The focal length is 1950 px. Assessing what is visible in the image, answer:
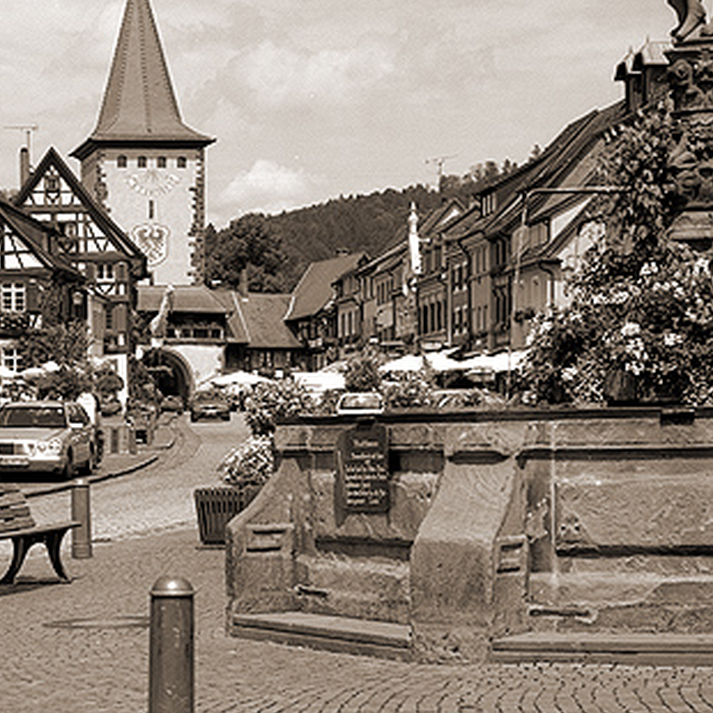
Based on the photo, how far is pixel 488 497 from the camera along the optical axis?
1101 cm

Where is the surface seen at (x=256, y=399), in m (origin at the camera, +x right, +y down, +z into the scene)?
(-1.12, 0.48, 21.88)

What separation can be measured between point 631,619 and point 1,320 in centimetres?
6718

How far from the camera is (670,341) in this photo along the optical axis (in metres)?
12.6

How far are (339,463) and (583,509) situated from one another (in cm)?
168

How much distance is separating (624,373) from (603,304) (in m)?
0.57

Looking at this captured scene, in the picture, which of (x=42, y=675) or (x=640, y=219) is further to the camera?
(x=640, y=219)

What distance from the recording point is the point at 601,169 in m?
13.7

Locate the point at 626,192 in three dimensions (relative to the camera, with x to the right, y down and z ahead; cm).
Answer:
(183, -112, 1338)

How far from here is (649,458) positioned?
11001 mm

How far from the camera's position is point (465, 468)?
11.2m

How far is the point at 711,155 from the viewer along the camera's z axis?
13.2m

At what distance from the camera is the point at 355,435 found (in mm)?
11823

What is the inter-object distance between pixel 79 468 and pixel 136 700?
28.5 m

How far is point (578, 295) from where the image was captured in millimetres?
13903

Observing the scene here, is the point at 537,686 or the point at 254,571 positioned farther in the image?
the point at 254,571

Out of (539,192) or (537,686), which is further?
(539,192)

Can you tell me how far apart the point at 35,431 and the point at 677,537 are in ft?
84.9

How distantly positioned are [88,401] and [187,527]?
3749cm

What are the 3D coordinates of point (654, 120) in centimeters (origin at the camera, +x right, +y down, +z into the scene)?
(204, -162, 1350)

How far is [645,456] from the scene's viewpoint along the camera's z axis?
1098 centimetres
